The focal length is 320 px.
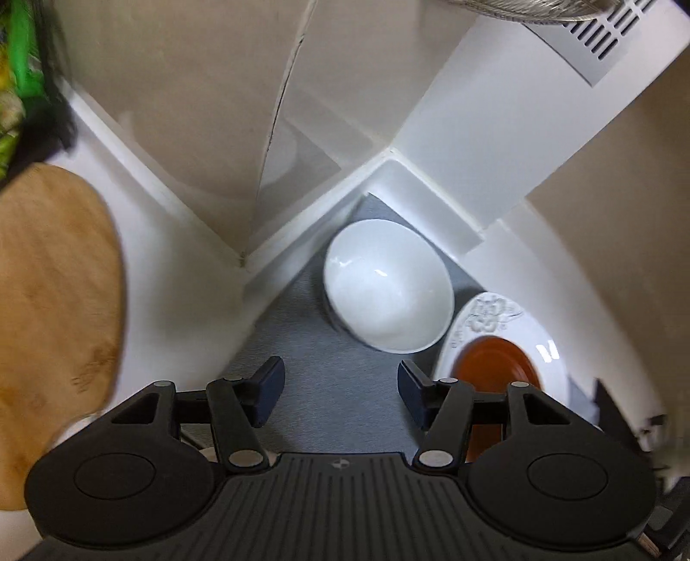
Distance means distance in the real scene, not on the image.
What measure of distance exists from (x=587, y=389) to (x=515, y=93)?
48.0 cm

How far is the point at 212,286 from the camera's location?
26.1cm

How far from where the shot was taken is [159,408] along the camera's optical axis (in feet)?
0.24

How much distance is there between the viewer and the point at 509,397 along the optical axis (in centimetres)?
8.3

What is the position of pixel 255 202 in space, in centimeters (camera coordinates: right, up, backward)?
(-5.0, 5.1, -17.8)

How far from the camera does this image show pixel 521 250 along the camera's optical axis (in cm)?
46.8

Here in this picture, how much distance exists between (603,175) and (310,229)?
41.0cm

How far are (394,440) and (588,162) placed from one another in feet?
1.43

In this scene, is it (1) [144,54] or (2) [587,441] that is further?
(1) [144,54]

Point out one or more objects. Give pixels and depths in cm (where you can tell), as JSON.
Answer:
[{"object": "brown plate", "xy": [495, 367], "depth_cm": 33.0}, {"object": "grey mat", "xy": [337, 388], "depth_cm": 27.8}, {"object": "white vented ledge", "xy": [604, 39]}, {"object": "white flower-patterned plate", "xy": [487, 319], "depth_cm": 34.6}, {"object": "white bowl", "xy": [388, 284], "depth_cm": 29.3}, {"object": "round wooden board", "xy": [51, 327]}]

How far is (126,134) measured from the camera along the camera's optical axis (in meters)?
0.21

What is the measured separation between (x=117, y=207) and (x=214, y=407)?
0.28 m

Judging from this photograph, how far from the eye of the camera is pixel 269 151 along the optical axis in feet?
0.46

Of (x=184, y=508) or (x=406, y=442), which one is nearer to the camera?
(x=184, y=508)

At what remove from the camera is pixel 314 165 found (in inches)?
8.00

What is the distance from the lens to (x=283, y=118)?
12.3 centimetres

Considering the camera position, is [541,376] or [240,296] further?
[541,376]

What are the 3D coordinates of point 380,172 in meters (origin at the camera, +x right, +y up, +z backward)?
(0.043, 0.133, -0.347)
